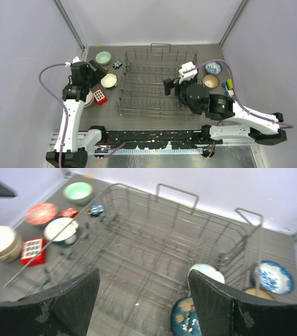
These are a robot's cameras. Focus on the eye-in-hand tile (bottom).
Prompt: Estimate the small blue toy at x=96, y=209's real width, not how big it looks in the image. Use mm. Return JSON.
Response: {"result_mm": 69}

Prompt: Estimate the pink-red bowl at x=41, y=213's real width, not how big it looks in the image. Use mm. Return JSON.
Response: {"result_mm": 124}

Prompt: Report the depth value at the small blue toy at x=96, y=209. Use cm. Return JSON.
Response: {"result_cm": 66.5}

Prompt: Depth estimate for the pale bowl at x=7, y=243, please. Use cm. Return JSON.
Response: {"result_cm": 47.9}

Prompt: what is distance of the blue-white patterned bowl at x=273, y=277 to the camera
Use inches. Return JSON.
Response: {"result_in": 20.6}

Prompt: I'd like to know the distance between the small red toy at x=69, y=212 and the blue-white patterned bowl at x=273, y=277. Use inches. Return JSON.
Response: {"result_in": 32.6}

